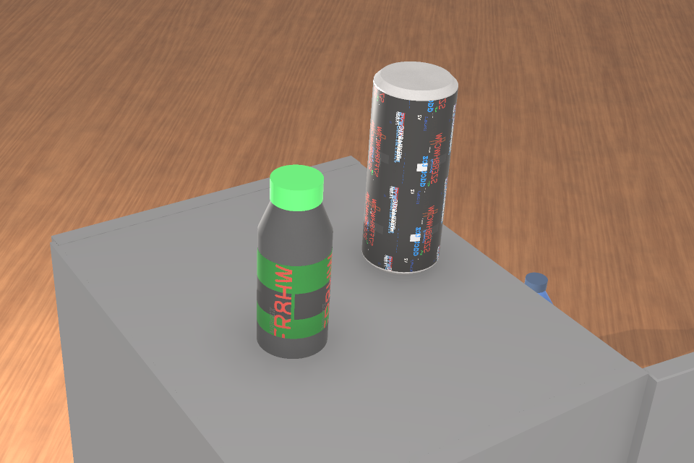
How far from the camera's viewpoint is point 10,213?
1830 mm

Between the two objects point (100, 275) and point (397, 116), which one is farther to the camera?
point (100, 275)

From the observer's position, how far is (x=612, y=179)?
2.047m

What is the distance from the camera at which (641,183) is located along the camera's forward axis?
2.038 m

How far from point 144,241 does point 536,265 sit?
1.126 m

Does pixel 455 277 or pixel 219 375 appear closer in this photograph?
pixel 219 375

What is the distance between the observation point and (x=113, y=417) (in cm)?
72.0

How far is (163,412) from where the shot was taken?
62.9cm

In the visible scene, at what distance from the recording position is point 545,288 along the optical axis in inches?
57.46

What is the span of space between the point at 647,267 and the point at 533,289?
41.5cm

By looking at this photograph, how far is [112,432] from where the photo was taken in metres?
0.730

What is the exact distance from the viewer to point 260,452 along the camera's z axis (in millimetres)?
575

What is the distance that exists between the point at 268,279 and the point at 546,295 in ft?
2.975

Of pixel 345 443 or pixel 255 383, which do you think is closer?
pixel 345 443

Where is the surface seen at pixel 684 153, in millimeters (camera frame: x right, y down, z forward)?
(668, -154, 2153)

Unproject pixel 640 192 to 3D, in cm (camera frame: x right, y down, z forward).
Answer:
(54.3, -7.3, 200.9)

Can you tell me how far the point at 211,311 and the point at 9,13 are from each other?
214.3cm

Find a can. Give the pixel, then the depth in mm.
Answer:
(408, 166), 678 mm
